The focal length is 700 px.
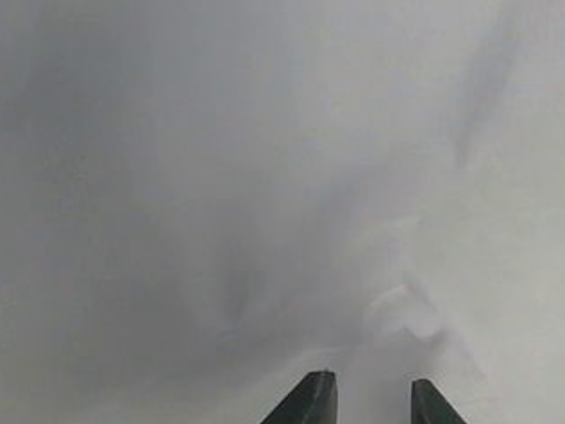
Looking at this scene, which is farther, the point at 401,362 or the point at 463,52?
the point at 401,362

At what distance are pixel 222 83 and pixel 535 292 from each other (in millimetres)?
95

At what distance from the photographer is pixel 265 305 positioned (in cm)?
17.0

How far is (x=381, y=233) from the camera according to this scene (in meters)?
0.165

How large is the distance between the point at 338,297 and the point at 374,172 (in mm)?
33

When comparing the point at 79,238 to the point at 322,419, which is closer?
the point at 322,419

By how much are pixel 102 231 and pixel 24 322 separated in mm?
30

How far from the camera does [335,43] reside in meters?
0.146

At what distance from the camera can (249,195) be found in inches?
6.24

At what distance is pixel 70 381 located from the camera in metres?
0.175

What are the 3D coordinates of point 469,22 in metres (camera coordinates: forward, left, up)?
(0.147, -0.039, 0.039)

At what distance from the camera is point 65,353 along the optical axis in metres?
0.171

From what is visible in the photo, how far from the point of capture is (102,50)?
144mm

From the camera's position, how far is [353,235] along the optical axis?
165mm

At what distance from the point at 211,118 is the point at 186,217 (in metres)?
0.023

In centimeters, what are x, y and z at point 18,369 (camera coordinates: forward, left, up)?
(17.2, 6.2, -3.8)

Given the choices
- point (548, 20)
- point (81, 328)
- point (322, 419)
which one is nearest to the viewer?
point (322, 419)

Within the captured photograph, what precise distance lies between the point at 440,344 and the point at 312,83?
0.253 ft

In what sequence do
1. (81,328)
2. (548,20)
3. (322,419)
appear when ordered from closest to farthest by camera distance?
(322,419), (548,20), (81,328)

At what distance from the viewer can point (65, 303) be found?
165 mm

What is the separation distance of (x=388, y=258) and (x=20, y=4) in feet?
0.301

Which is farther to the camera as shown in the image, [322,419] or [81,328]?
[81,328]

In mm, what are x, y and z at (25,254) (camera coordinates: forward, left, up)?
(160, 55, -10)
